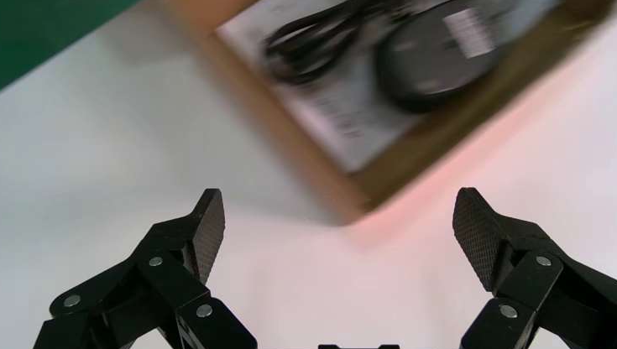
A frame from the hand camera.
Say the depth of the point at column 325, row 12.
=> Around 28.2 cm.
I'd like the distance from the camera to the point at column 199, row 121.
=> Around 26.2 cm.
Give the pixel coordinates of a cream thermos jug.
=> Cream thermos jug not found.
